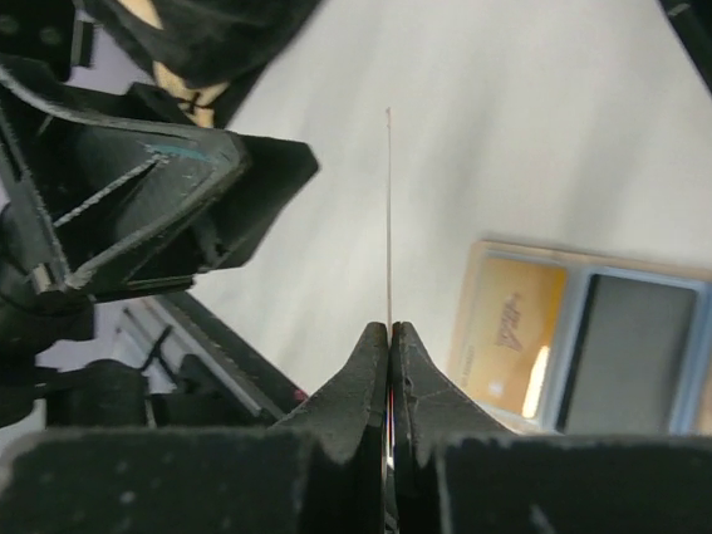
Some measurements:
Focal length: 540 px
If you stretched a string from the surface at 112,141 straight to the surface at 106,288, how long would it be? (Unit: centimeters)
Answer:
5.5 centimeters
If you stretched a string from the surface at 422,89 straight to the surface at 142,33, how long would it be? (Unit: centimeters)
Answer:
35.0 centimeters
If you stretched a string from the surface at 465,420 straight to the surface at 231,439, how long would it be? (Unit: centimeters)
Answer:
5.3 centimeters
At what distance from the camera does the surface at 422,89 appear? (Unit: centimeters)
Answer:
41.3 centimeters
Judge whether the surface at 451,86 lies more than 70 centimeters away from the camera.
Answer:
No
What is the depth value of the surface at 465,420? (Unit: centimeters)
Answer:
8.0 centimeters
